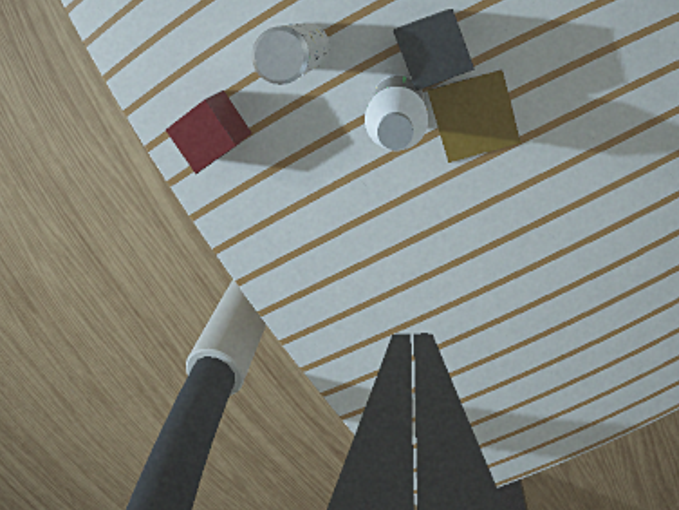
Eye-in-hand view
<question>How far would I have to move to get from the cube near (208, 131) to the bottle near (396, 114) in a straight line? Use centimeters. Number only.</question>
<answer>23.3</answer>
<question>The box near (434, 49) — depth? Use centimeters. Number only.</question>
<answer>47.2</answer>
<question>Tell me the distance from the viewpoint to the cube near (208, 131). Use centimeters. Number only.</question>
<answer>55.8</answer>
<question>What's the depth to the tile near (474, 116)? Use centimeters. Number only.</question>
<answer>57.2</answer>
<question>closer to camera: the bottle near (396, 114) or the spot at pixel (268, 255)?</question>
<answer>bottle near (396, 114)</answer>
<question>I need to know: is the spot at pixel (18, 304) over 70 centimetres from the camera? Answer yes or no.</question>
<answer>yes</answer>
